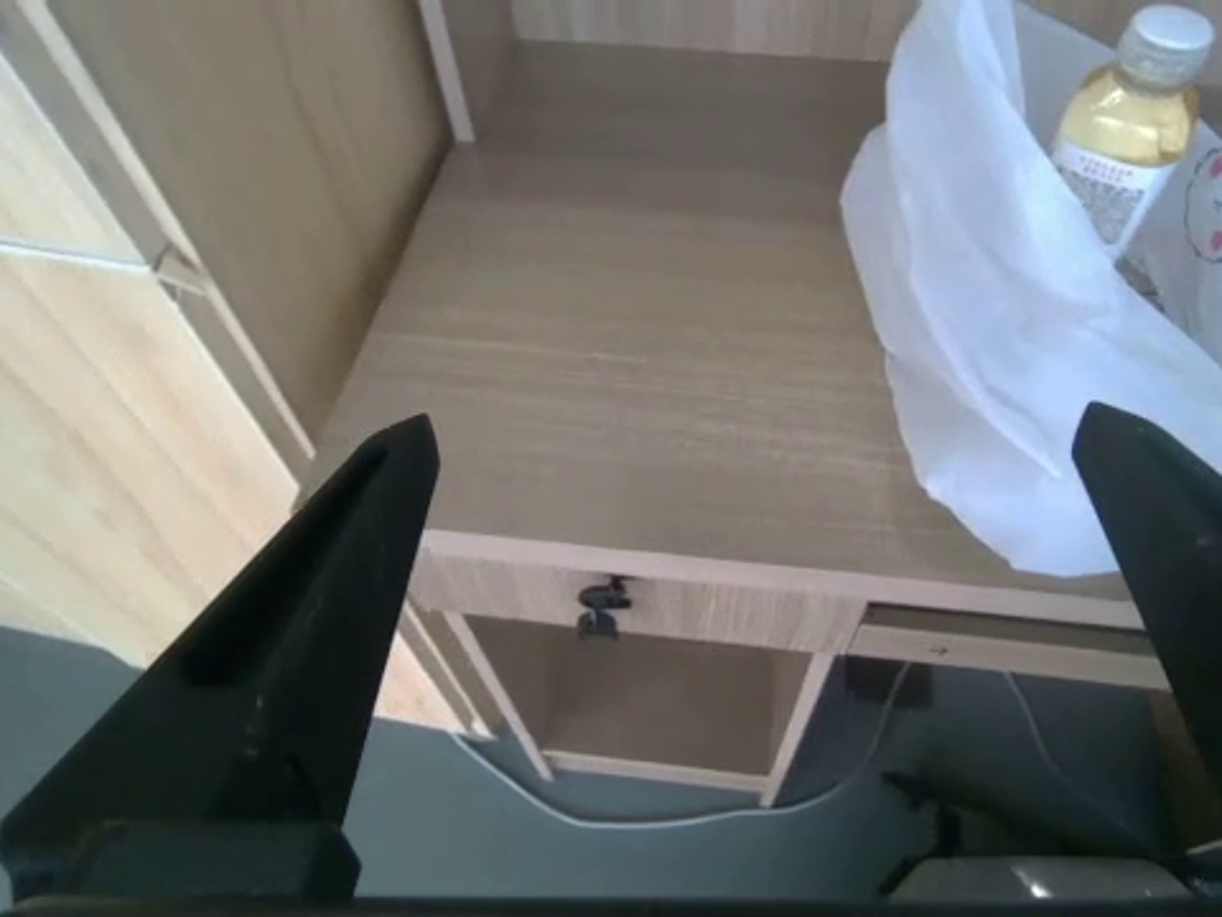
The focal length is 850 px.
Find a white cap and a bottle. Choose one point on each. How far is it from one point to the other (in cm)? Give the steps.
White cap: at (1164, 47), depth ≈ 38.9 cm
Bottle: at (1123, 138), depth ≈ 41.8 cm
Difference in the image plane ≈ 3.2 cm
Depth difference = 41.8 − 38.9 = 2.9 cm
Straight-line distance = √(difference in the image plane² + depth difference²) = √(3.2² + 2.9²) = 4.3 cm
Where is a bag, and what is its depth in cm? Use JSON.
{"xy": [1022, 334], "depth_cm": 40.1}
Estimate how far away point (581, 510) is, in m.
0.45
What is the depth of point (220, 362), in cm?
45.3
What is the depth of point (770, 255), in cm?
55.8
